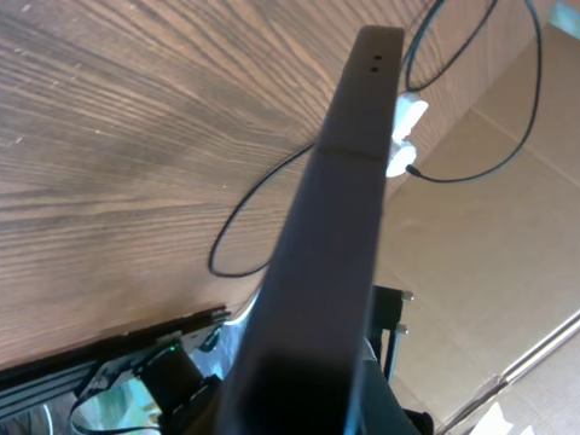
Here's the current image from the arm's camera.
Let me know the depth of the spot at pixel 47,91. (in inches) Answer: 8 inches
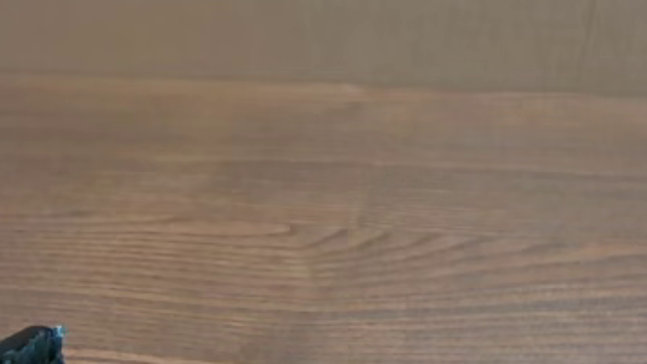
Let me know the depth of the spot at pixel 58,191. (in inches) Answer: 18 inches
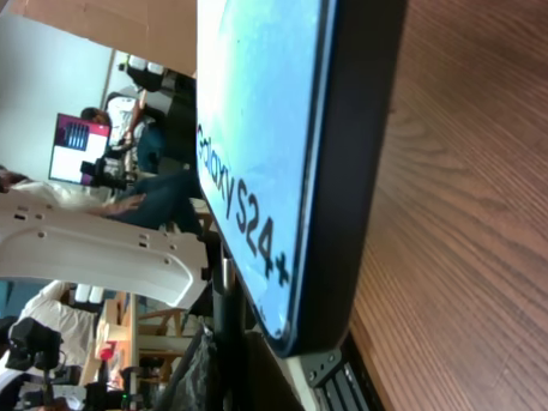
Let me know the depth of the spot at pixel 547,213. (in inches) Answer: 11 inches
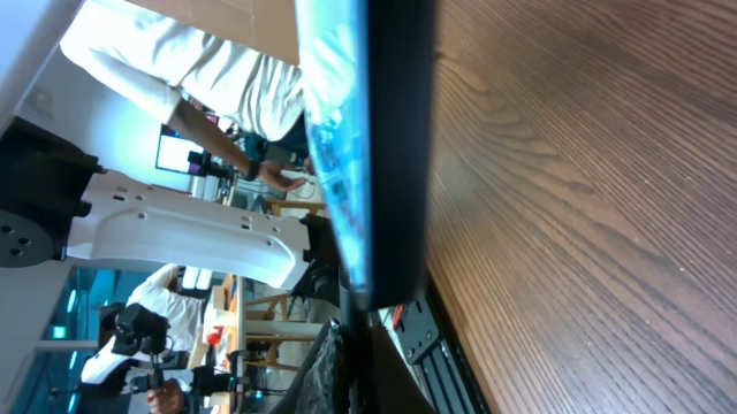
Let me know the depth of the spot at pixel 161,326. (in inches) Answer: 45 inches
